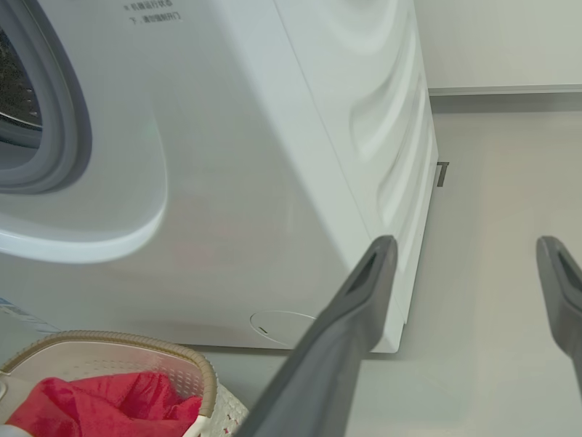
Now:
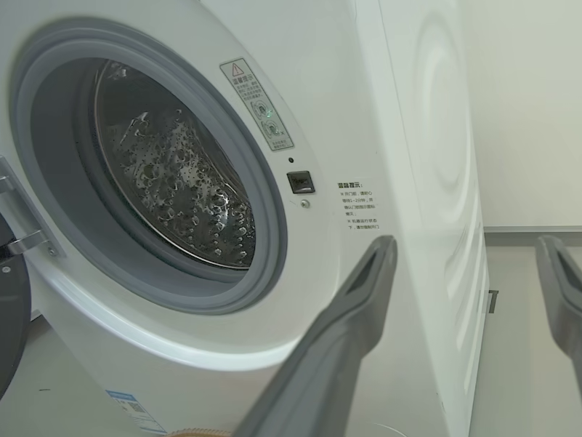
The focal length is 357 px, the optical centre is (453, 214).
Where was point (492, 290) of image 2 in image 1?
[441, 162]
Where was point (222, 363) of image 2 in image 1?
[75, 255]
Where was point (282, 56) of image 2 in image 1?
out of view
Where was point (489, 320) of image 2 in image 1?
[437, 193]
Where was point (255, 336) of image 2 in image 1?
[101, 218]
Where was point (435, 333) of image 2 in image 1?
[336, 201]
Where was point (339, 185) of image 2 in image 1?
out of view
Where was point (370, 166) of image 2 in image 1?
out of view
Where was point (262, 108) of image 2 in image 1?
out of view
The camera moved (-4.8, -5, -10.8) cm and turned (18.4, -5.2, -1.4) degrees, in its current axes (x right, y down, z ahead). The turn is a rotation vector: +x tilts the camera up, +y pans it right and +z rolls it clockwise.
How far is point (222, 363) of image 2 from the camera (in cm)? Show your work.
Same point in image 1: (75, 255)
Lens distortion: too large to triangulate
Depth by eye ≈ 43.6 cm
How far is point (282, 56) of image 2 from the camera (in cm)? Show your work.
Same point in image 1: out of view, so can't triangulate
Depth by eye ≈ 24.7 cm
